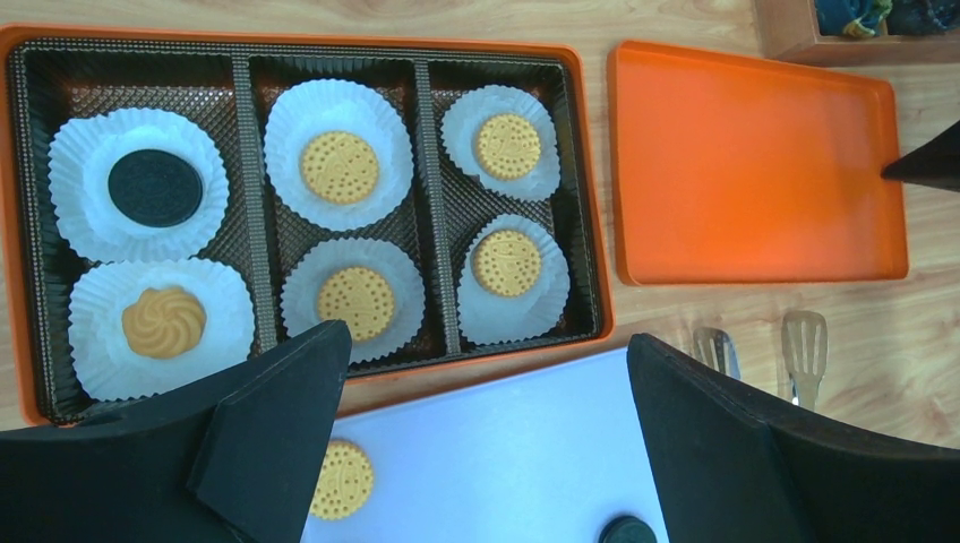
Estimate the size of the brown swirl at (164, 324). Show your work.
True size ≈ 3.9 cm
Opposite edges: (161, 290), (167, 357)
Apparent size = √((167 − 161)² + (357 − 290)²) = 67 px
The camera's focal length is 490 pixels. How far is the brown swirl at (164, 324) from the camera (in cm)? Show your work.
Distance from the camera = focal length × true size / apparent size = 490 × 3.9 / 67 = 28.5 cm
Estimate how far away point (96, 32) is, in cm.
24.9
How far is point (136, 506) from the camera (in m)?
0.062
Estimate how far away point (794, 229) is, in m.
0.450
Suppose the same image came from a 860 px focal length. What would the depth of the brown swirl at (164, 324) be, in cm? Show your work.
Distance from the camera = focal length × true size / apparent size = 860 × 3.9 / 67 = 50.1 cm
